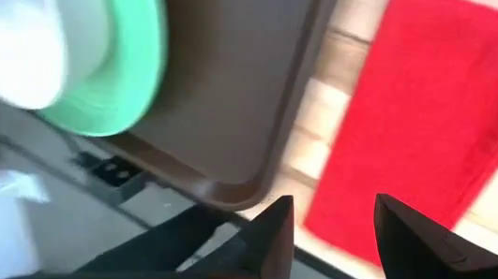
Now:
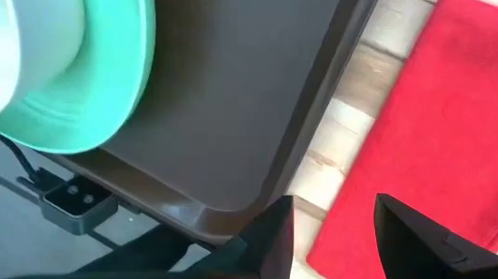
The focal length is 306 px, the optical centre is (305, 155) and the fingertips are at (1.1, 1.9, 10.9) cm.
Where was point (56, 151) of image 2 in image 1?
[95, 134]
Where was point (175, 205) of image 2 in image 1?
[192, 180]
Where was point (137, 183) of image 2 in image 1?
[160, 160]
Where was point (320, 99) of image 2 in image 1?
[299, 87]
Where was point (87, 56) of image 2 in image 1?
[116, 55]
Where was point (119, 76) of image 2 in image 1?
[140, 70]
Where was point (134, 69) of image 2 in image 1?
[150, 65]
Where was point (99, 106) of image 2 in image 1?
[126, 96]
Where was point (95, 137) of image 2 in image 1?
[123, 122]
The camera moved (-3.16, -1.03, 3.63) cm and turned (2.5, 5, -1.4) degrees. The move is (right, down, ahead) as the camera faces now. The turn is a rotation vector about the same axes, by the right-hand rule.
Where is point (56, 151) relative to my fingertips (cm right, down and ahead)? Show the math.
Same point in image 1: (95, 134)
Lens distortion: small, but the parallax is too slight for a reliable depth
Estimated depth ≈ 24.2 cm
Right of the camera ≈ -20.0 cm
Down from the camera ≈ -0.3 cm
From the fingertips = (right, down, depth) − fingertips = (-20.0, -0.3, 24.2) − (1.1, 1.9, 10.9) = (-21.1, -2.2, 13.3) cm
If I closed now, would that point be between the fingertips? no
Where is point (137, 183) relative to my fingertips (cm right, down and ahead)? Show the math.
Same point in image 1: (160, 160)
Lens distortion: small
Corrected for the turn = (160, 160) rotated by (-2.5, -5, 1.4) degrees = (125, 170)
Parallax in y = 170 − 183 = -13 px
Pixels from centre = 170 − 155 = 15 px
Depth = (focal length × move down − pixels from centre × move ahead) / parallax = (306 × (-1.03) − 15 × 3.63) / (-13) = (-315.18 − 54.45) / (-13) = -369.63 / (-13) = 28.4 cm
Right of the camera ≈ -15.8 cm
Down from the camera ≈ 2.6 cm
From the fingertips = (right, down, depth) − fingertips = (-15.8, 2.6, 28.4) − (1.1, 1.9, 10.9) = (-16.9, 0.7, 17.5) cm
If I closed now, would that point be between the fingertips? no
